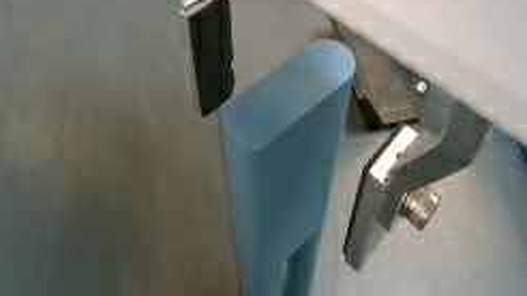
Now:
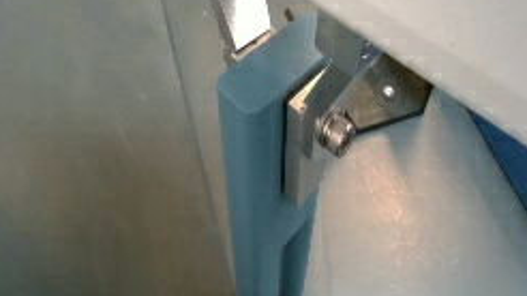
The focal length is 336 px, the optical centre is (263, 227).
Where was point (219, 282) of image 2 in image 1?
[226, 260]
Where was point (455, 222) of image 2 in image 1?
[474, 234]
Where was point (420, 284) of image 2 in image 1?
[428, 293]
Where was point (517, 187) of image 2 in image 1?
out of view
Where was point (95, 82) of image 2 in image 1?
[124, 54]
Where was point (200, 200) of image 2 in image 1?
[216, 178]
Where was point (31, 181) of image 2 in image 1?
[56, 147]
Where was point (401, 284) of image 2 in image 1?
[408, 290]
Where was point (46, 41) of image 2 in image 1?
[81, 12]
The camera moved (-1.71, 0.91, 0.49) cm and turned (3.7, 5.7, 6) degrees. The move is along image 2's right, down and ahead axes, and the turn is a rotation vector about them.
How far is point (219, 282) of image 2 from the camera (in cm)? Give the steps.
In image 1: (226, 260)
Lens distortion: small, but non-square pixels can throw off triangulation
Depth by eye ≈ 23.1 cm
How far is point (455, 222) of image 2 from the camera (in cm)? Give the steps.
In image 1: (474, 234)
Lens distortion: small
Corrected for the turn = (474, 234) rotated by (-3.7, -5.7, -6) degrees = (431, 235)
Disparity in x = 431 - 455 = -24 px
Pixels from centre = 431 - 263 = 168 px
Depth = (focal length · move right - pixels from centre · move ahead) / disparity = (336 · (-1.71) - 168 · 0.49) / (-24) = (-574.56 - 82.32) / (-24) = -656.88 / (-24) = 27.4 cm
